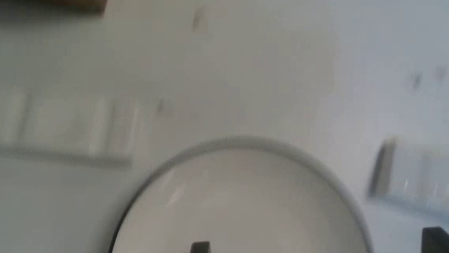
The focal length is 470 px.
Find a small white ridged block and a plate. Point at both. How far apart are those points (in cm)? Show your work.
Small white ridged block: pixel (91, 128), depth ≈ 36.0 cm
Plate: pixel (284, 230), depth ≈ 36.1 cm
Offset in the image plane ≈ 16.5 cm
Depth offset = 36.1 - 36.0 = 0.1 cm
Distance = √(offset in the image plane² + depth offset²) = √(16.5² + 0.1²) = 16.5 cm
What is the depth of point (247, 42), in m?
0.38
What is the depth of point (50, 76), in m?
0.37
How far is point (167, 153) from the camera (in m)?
0.37
